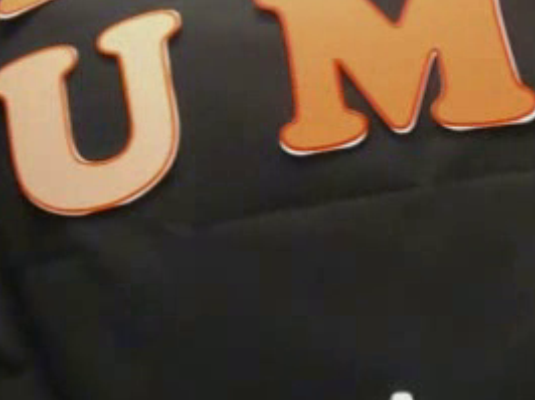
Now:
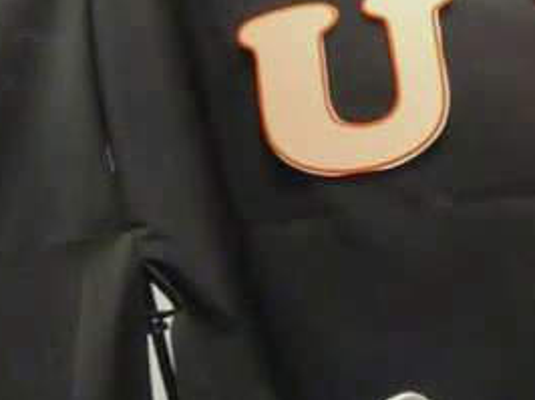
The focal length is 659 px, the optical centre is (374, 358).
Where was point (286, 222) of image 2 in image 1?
[49, 262]
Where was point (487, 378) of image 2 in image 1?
[257, 395]
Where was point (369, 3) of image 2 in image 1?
[103, 40]
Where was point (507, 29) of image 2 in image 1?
[235, 49]
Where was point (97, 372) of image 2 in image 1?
out of view
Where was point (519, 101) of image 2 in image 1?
[251, 120]
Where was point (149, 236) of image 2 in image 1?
out of view
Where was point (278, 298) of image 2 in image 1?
[48, 336]
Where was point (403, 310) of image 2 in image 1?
[159, 337]
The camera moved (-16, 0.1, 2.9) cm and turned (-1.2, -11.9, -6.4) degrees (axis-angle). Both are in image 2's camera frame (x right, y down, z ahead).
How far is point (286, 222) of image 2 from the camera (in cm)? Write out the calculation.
Same point in image 1: (49, 262)
Lens distortion: too large to triangulate
Depth by eye ≈ 102.3 cm
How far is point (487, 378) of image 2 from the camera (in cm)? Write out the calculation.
Same point in image 1: (257, 395)
Lens distortion: too large to triangulate
Depth by eye ≈ 98.8 cm
